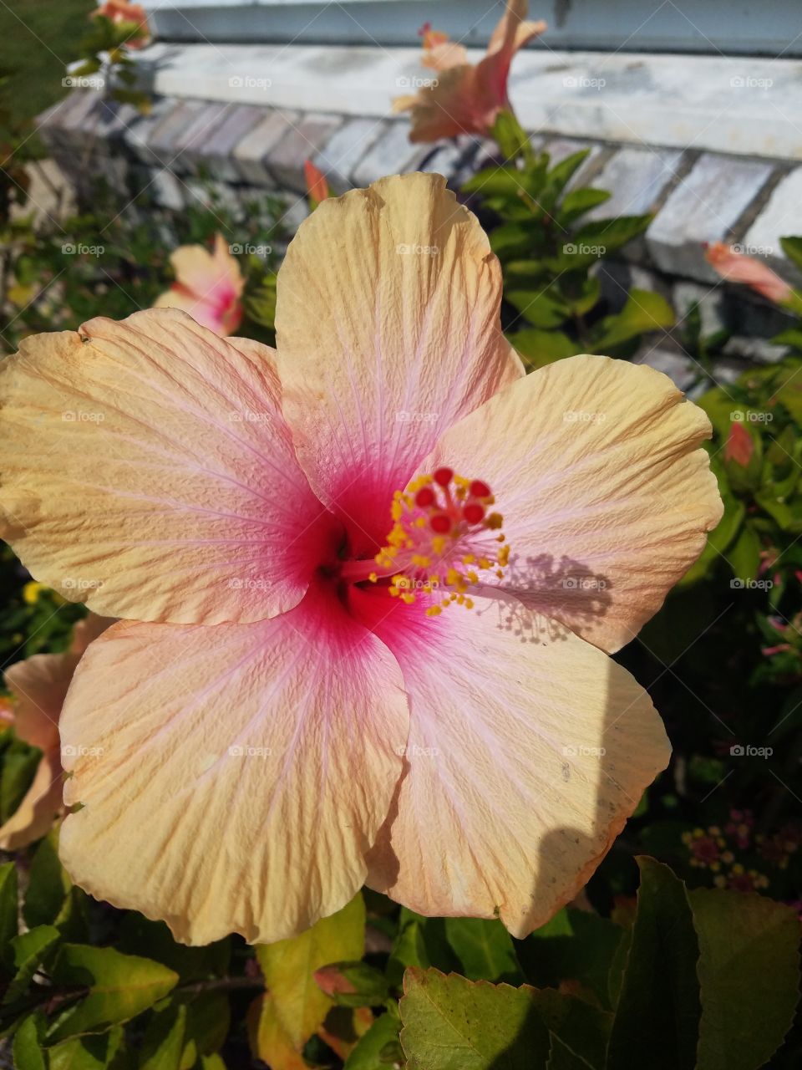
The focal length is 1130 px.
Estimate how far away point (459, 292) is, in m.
0.228
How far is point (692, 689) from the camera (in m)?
0.374
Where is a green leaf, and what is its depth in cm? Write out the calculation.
Pixel: (304, 964)
Opposite edges: (278, 1020), (358, 894)
Size in pixels = sqrt((358 - 278)^2 + (1020 - 894)^2) = 149 px
Actual size ≈ 3.5 cm
Depth = focal length * actual size / size in pixels = 1130 * 3.5 / 149 = 26.5 cm
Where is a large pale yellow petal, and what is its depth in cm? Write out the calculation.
Pixel: (385, 340)
Opposite edges: (353, 549), (414, 176)
Size in pixels = sqrt((414 - 353)^2 + (549 - 176)^2) = 378 px
Actual size ≈ 7.5 cm
Depth = focal length * actual size / size in pixels = 1130 * 7.5 / 378 = 22.4 cm
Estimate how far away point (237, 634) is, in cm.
21.8
